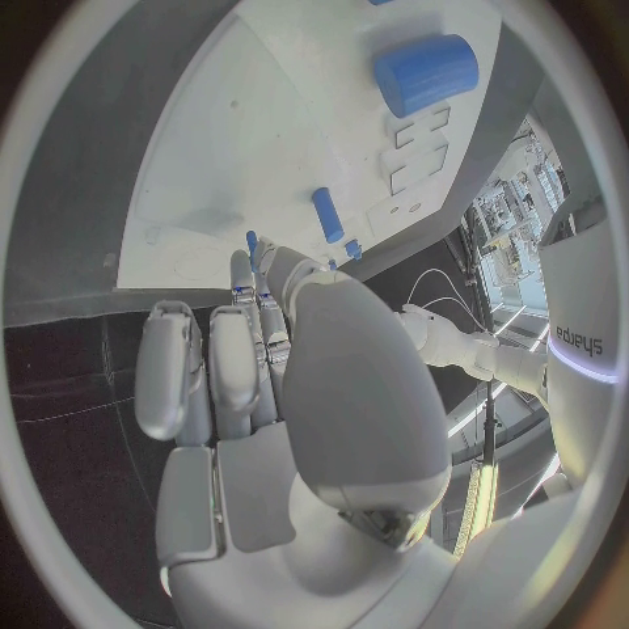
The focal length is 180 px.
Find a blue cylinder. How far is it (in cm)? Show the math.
Position in the image: (330, 223)
Edge pixels: (318, 189), (336, 241)
Span in the image = sqrt((336 - 318)^2 + (241 - 189)^2) = 55 px
True span: about 4.3 cm
Distance = focal length * true span / span in the image = 180 * 4.3 / 55 = 14.1 cm
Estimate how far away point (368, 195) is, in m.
0.189
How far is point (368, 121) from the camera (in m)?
0.101
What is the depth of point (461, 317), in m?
0.616
